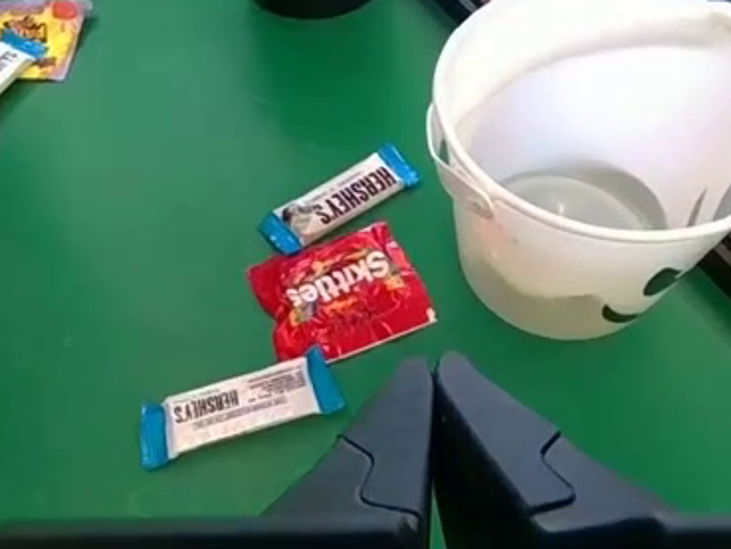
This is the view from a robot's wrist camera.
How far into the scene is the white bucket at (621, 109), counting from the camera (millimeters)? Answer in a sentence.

Seen from the camera, the white bucket at (621, 109) lies at a depth of 337 mm.

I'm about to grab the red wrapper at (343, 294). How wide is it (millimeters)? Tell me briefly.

For the red wrapper at (343, 294), the width is 77 mm.

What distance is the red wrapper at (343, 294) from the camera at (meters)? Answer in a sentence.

The red wrapper at (343, 294) is at a depth of 0.336 m.

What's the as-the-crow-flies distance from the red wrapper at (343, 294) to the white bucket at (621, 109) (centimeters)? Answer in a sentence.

The straight-line distance between the red wrapper at (343, 294) and the white bucket at (621, 109) is 17.4 cm.

